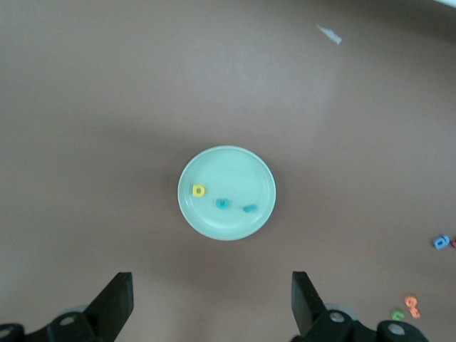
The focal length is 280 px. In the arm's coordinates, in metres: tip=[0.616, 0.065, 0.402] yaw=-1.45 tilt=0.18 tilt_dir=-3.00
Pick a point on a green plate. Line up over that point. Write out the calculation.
Green plate: at (226, 185)
Going straight down, the gripper lands at: (223, 151)
Gap right in the picture ~ 0.004 m
Gap up in the picture ~ -0.072 m
Picture right, in the arm's axes = (cos(yaw), sin(yaw)) = (cos(-1.45), sin(-1.45)) = (0.121, -0.993)
Picture up, in the arm's axes = (-sin(yaw), cos(yaw)) = (0.993, 0.121)
Move = gap right * picture right + gap up * picture up = 0.004 * (0.121, -0.993) + (-0.072) * (0.993, 0.121) = (-0.071, -0.013) m
New position = tip + move = (0.616, 0.065) + (-0.071, -0.013) = (0.545, 0.052) m
Distance to move = sqrt((-0.071)**2 + (-0.013)**2) = 0.072 m
Lined up before moving (within 0.02 m)? 0.072 >= 0.02, so no
